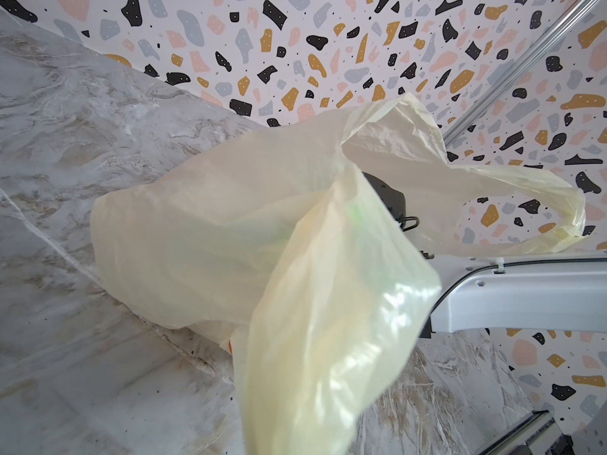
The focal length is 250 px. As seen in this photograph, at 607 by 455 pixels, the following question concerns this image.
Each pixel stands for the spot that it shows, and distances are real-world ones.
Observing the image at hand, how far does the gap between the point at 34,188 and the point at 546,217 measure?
1024 mm

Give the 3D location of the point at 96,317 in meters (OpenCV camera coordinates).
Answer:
(-0.200, 0.081, 0.235)

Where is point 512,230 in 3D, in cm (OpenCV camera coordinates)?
(58.5, 1.0, 74.8)

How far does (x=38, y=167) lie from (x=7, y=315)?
165 mm

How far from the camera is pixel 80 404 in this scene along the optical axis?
7.71 inches

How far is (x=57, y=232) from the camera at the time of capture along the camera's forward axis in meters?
0.256

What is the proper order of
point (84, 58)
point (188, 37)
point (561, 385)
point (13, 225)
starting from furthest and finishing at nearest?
point (561, 385) > point (188, 37) > point (84, 58) > point (13, 225)

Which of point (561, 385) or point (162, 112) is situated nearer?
point (162, 112)

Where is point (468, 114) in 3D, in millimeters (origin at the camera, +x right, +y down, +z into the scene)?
(520, -334, 851)

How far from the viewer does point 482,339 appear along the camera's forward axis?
0.657 m

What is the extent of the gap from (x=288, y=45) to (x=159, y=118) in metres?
0.318

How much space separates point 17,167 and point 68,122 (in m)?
0.098

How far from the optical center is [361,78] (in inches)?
26.59

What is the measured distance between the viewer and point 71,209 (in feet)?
0.909

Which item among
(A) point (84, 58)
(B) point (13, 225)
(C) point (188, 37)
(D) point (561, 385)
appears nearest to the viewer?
(B) point (13, 225)

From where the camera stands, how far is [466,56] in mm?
713

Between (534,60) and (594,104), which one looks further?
(534,60)

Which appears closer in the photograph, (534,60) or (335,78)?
(335,78)

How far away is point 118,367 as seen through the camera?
22.3 cm

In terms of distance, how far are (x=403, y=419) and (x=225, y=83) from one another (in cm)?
69.3

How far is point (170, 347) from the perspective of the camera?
25.6cm

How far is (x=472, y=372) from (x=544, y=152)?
1.906ft

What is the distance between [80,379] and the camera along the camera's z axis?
0.669ft
